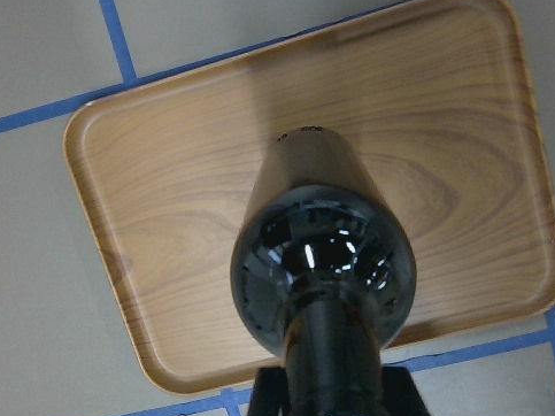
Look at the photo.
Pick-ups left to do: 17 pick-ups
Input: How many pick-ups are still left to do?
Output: There are 17 pick-ups left to do.
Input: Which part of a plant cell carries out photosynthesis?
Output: The chloroplast
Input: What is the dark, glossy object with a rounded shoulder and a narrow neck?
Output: It looks like a dark bottle seen from above.
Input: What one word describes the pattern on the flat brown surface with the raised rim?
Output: Woodgrain
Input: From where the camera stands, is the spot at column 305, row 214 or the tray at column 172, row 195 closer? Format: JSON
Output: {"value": "spot at column 305, row 214"}
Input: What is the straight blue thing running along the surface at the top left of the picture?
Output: A blue line, possibly tape
